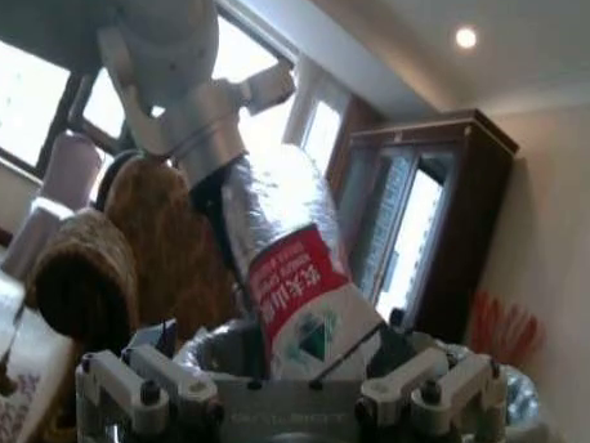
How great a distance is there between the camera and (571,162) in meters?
2.634

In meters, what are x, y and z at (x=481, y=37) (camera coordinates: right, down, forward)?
(1.263, -0.946, 2.957)

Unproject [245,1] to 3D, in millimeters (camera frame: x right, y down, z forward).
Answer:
(-444, -1454, 3607)

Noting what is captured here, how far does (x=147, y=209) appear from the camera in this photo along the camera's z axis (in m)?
1.719

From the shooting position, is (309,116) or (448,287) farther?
(309,116)

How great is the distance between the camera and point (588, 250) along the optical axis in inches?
94.28

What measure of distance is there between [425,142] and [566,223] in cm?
94.0

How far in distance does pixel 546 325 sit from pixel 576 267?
0.280 metres

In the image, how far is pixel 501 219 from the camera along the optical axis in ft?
9.603

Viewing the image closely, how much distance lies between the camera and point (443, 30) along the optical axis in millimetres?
3083

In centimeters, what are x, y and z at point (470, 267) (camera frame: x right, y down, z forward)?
(113.7, 22.0, 287.2)

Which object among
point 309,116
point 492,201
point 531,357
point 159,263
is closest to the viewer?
point 159,263

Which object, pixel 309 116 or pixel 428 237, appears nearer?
pixel 428 237

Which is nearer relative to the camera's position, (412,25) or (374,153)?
(412,25)

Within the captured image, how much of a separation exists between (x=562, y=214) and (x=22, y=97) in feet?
12.978

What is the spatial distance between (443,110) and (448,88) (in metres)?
0.140

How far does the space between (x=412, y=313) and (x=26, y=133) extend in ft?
10.547

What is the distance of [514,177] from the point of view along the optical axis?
2947 millimetres

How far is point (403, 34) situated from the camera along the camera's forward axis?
331.3 centimetres

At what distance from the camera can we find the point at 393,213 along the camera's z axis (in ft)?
10.580

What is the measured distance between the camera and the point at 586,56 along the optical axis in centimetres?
264.3

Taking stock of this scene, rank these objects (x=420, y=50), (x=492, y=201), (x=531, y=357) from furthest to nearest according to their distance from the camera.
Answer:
(x=420, y=50), (x=492, y=201), (x=531, y=357)

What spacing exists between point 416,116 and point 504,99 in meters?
0.734
